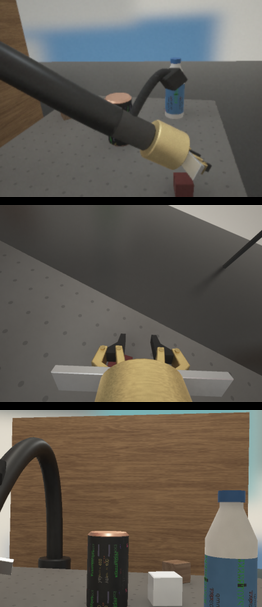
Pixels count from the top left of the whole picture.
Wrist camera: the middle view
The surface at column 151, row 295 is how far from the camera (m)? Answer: It's about 1.171 meters away.
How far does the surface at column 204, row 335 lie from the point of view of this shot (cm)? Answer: It's about 103.8 centimeters away.
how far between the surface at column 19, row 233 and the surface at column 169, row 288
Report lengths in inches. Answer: Roughly 73.4 inches in a straight line.
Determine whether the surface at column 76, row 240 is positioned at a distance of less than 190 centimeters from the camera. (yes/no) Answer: yes
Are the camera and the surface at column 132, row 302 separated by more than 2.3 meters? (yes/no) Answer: no
